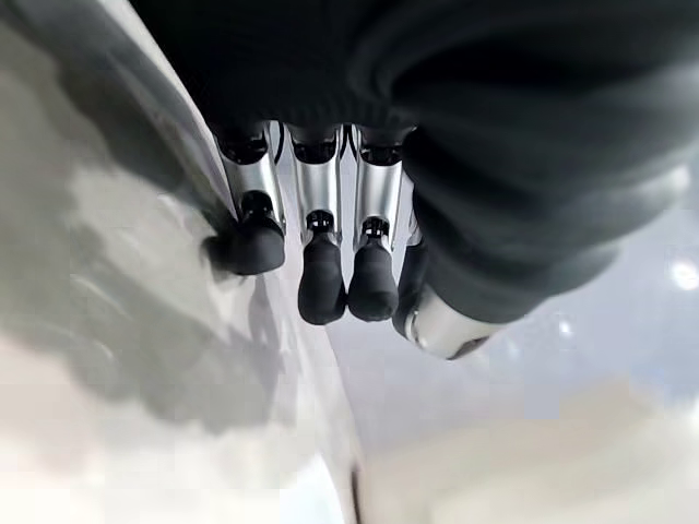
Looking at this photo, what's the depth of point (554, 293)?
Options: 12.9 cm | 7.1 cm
7.1 cm

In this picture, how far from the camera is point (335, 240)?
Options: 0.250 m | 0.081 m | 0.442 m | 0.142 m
0.142 m

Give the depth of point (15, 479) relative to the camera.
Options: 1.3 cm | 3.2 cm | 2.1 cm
3.2 cm

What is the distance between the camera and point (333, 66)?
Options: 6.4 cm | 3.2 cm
6.4 cm

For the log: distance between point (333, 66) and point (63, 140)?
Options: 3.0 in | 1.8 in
1.8 in

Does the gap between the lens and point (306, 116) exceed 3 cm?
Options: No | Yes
Yes

